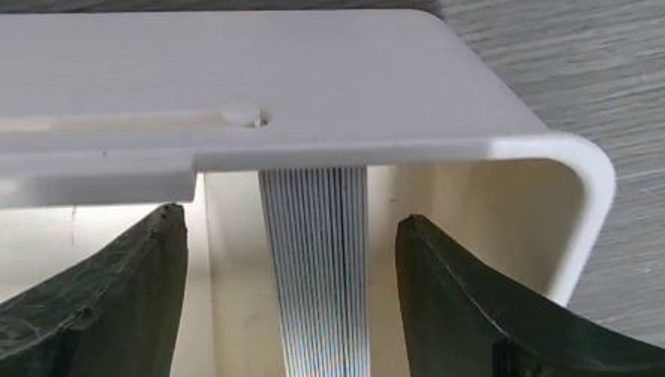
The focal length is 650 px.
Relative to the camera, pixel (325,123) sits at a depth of 10.0 cm.
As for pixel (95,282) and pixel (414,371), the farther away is pixel (414,371).
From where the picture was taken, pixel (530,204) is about 12.6 cm away.
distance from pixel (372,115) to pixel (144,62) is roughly 4.5 cm
